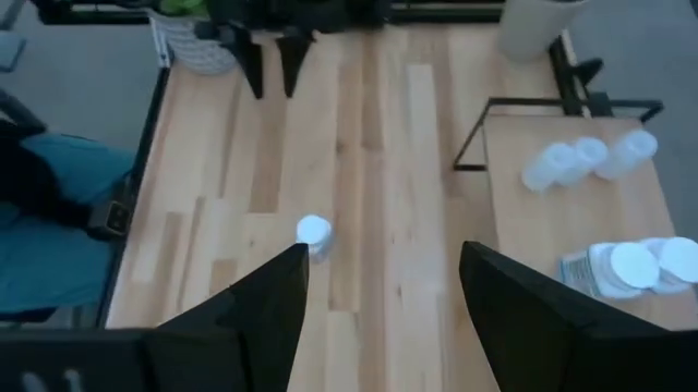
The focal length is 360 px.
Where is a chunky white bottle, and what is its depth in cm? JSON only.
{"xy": [553, 162], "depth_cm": 35.9}
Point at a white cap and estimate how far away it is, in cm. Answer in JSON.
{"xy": [634, 262], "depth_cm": 29.4}
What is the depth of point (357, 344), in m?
0.484
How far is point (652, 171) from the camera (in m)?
0.416
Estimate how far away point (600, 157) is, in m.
0.362
